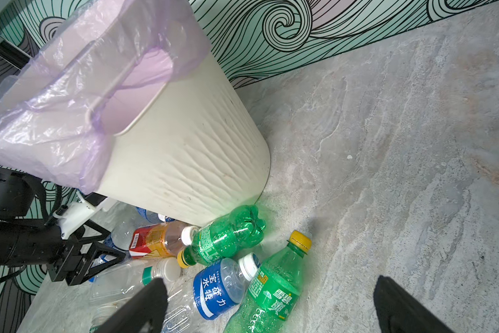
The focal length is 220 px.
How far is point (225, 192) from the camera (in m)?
0.335
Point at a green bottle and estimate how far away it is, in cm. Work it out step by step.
Pixel: (255, 324)
Opposite edges: (248, 288), (292, 310)
Apparent size = √((292 − 248)² + (310 − 288)²) = 49 px
Actual size ≈ 5.8 cm
Depth = focal length × actual size / apparent size = 220 × 5.8 / 49 = 26.0 cm
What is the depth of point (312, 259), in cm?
31.5
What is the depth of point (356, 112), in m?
0.396
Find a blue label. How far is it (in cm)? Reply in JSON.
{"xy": [213, 302], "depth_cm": 29.0}
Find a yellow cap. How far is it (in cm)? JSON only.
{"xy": [298, 238], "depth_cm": 29.2}
